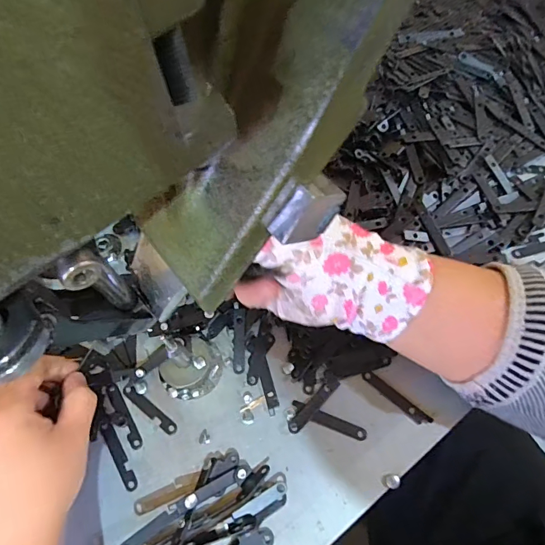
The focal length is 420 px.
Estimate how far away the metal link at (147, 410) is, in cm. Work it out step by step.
Opposite edges: (124, 387), (175, 432)
Real size: about 5.0 cm
Size in pixels = sqrt((175 - 124)^2 + (432 - 387)^2) = 68 px
Depth = focal length * real size / size in pixels = 420 * 5.0 / 68 = 30.9 cm
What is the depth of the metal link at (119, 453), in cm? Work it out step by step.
Opposite edges: (104, 423), (134, 490)
Real size: about 5.2 cm
Size in pixels = sqrt((134 - 104)^2 + (490 - 423)^2) = 73 px
Depth = focal length * real size / size in pixels = 420 * 5.2 / 73 = 29.9 cm
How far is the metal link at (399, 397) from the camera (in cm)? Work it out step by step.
Opposite edges: (363, 373), (427, 423)
Real size: about 5.8 cm
Size in pixels = sqrt((427 - 363)^2 + (423 - 373)^2) = 81 px
Depth = focal length * real size / size in pixels = 420 * 5.8 / 81 = 30.1 cm
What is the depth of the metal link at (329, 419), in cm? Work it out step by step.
Opposite edges: (292, 405), (366, 436)
Real size: about 5.7 cm
Size in pixels = sqrt((366 - 292)^2 + (436 - 405)^2) = 80 px
Depth = focal length * real size / size in pixels = 420 * 5.7 / 80 = 29.9 cm
